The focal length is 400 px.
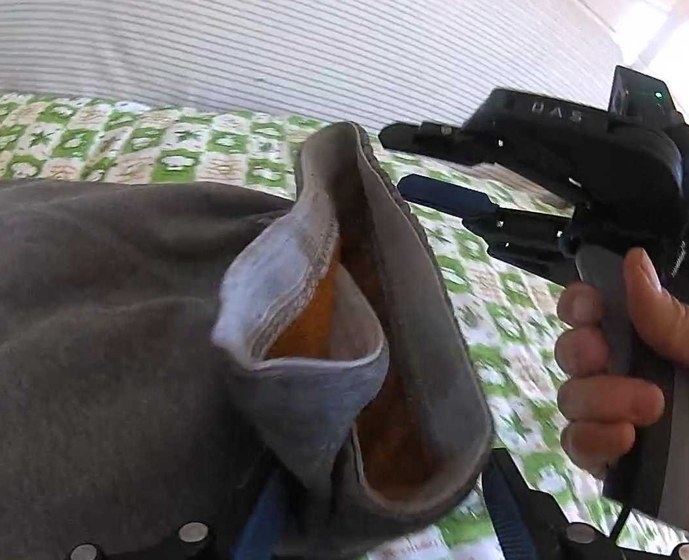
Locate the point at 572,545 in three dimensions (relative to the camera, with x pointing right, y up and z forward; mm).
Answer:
(44, -50, 56)

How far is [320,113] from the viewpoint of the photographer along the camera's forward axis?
0.474 metres

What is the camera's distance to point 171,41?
1.206ft

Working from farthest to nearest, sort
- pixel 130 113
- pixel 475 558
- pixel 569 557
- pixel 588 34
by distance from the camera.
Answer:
pixel 588 34, pixel 130 113, pixel 475 558, pixel 569 557

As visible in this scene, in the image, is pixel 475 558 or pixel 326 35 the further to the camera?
pixel 326 35

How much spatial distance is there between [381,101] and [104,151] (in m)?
0.332

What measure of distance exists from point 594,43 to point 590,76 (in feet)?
0.197

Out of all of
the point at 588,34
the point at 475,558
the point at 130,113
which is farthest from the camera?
the point at 588,34

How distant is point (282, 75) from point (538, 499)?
482 mm

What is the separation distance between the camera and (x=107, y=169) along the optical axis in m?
0.277

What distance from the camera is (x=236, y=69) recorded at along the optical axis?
41.5 cm

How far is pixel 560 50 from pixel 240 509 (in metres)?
0.656

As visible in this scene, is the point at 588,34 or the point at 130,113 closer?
the point at 130,113

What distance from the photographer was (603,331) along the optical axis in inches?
4.45

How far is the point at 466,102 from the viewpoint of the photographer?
49.7cm

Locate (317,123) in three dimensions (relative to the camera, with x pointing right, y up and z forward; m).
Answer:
(-0.033, 0.178, 0.429)

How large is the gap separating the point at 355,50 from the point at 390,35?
0.047m

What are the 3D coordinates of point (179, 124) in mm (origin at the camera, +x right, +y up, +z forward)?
(-156, 151, 336)

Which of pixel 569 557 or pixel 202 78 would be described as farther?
pixel 202 78

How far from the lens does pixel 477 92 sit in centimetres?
49.1

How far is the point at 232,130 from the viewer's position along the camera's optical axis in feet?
1.175

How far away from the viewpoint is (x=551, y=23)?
1.438ft

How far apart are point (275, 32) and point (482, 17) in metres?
0.259
